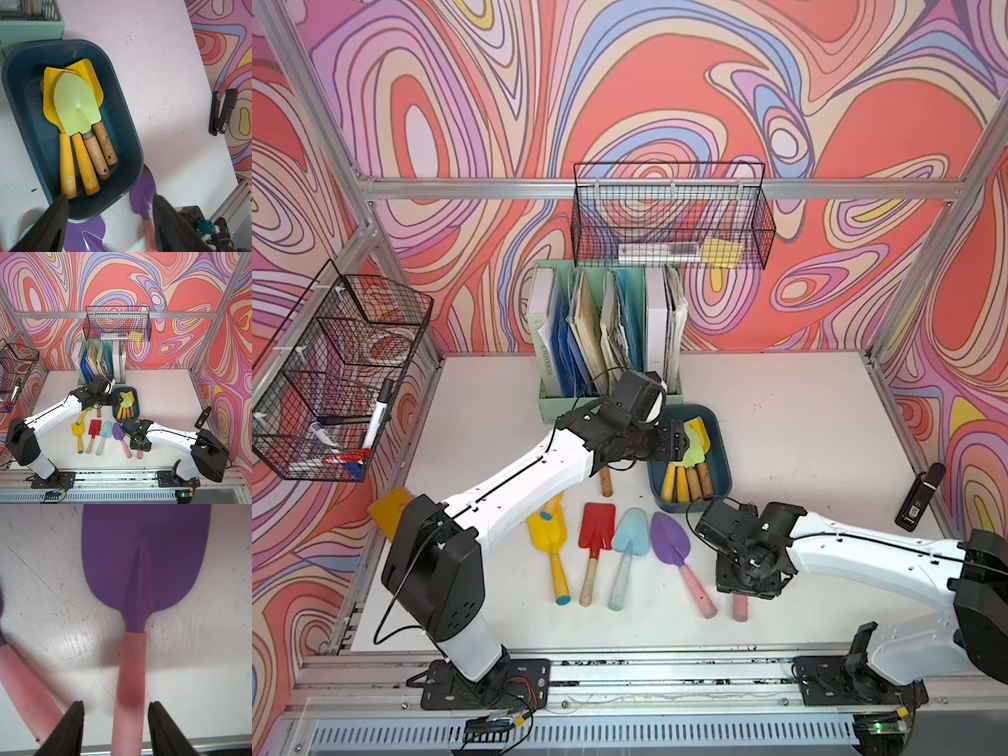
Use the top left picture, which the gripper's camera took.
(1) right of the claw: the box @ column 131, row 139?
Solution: Yes.
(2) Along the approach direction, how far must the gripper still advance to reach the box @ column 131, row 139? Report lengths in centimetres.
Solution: 16 cm.
